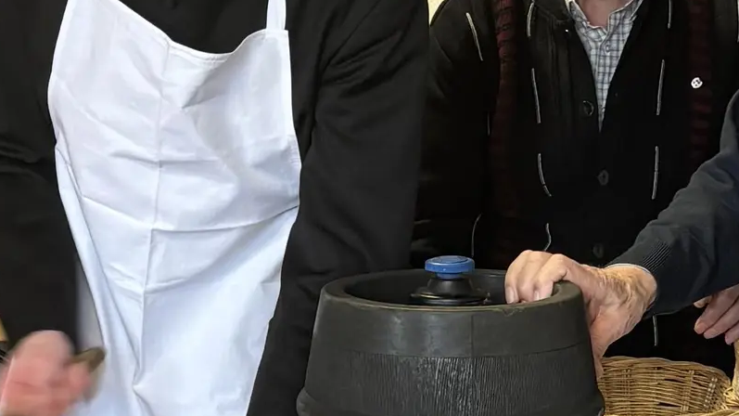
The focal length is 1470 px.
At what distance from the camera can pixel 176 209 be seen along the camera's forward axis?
5.59 ft

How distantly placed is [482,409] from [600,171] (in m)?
1.27

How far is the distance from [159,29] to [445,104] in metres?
0.75

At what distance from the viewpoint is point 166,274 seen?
5.61ft

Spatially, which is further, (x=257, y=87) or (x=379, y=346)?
(x=257, y=87)

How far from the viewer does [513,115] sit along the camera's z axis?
237cm

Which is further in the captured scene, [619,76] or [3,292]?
[619,76]

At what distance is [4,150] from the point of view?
1758 millimetres

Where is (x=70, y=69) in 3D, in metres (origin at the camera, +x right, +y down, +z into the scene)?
(-0.34, -0.16, 1.73)

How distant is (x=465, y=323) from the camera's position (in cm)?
115

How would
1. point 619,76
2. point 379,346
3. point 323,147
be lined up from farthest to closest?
point 619,76 > point 323,147 > point 379,346

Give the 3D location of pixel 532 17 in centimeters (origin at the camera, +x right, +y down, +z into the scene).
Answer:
(27, -31, 241)

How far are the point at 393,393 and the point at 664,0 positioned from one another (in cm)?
142

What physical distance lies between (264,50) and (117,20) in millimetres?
175

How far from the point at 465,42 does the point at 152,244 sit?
838mm

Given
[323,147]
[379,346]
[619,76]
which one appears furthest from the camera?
[619,76]

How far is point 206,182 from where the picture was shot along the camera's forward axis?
1.71m

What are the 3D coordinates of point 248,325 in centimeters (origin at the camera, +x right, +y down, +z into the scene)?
(-14, 13, 169)

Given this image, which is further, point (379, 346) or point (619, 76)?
point (619, 76)

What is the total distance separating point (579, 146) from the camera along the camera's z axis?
93.1 inches

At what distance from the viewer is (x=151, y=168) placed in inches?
67.7

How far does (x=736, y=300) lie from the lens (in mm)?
2034

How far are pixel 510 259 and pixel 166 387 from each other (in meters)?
0.86
